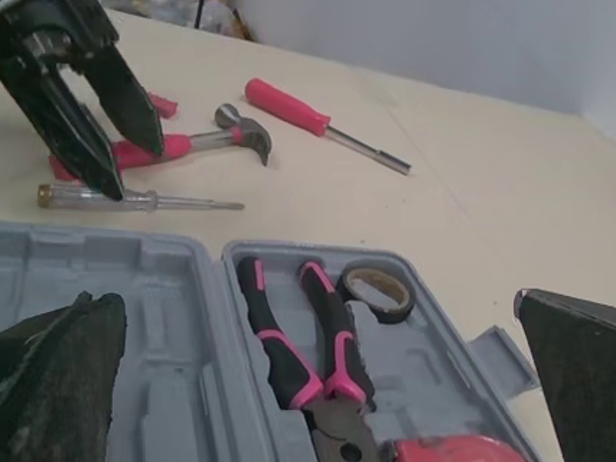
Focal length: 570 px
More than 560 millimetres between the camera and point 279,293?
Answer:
no
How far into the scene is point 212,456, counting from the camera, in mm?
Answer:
approx. 205 millimetres
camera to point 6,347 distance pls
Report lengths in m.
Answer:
approx. 0.068 metres
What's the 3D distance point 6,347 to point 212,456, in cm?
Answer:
approx. 15.4 centimetres
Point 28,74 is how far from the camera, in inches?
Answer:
approx. 10.9 inches
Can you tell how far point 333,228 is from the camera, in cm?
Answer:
approx. 39.2 centimetres
